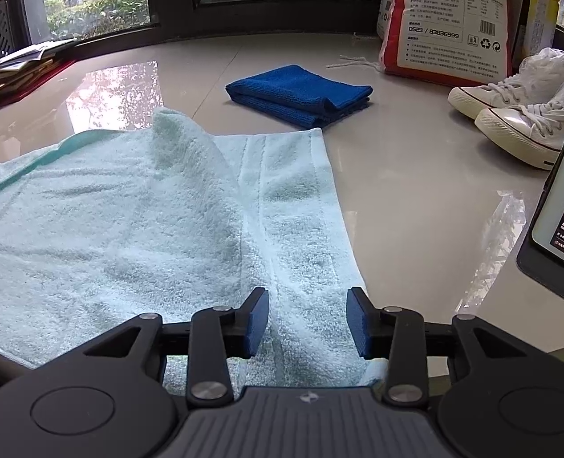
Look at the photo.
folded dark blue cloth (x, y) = 301,94
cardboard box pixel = Cardboard box not found.
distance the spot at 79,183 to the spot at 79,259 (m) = 0.117
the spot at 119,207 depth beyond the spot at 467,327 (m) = 0.197
